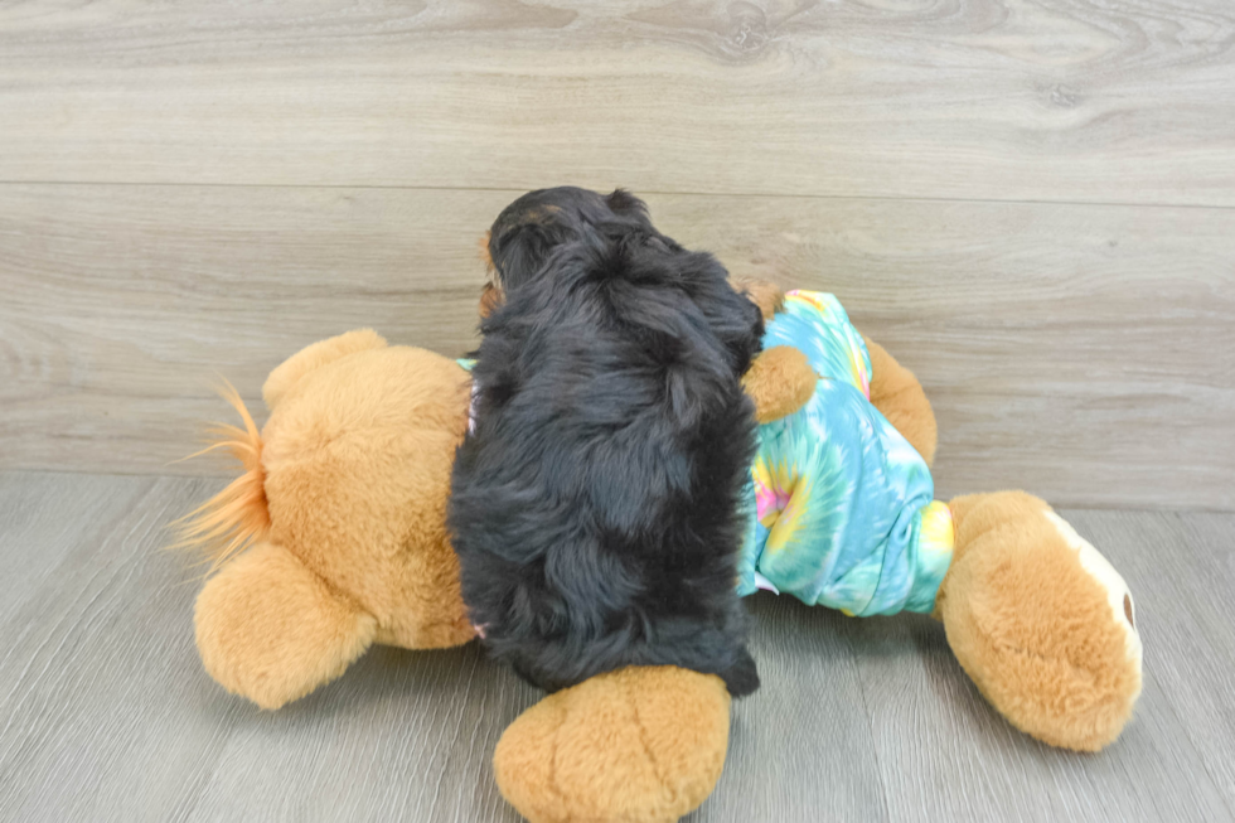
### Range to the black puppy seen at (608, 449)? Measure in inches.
18.3 in

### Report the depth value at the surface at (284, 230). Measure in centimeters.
69.4 cm

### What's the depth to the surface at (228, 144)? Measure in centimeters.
67.3 cm

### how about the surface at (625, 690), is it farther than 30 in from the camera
nope

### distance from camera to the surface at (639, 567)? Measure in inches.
18.7 in

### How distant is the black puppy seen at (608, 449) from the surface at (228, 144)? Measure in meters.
0.380 m

